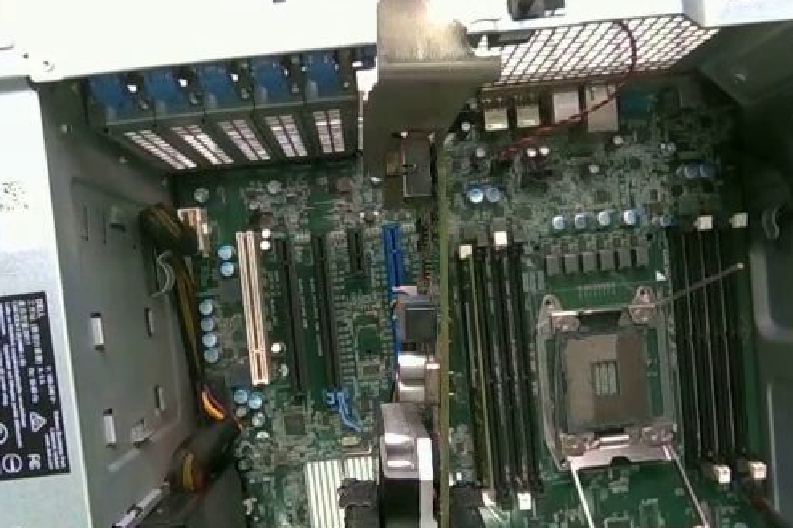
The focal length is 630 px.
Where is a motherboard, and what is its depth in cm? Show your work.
Location: (597, 297)
Edge pixels: (228, 389), (750, 336)
Apparent size = √((750 − 228)² + (389 − 336)²) = 525 px
Real size ≈ 30.8 cm
Distance from the camera = focal length × real size / apparent size = 630 × 30.8 / 525 = 37.0 cm
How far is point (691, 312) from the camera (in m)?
0.370
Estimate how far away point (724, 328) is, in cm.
37.0
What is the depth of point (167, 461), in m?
0.310
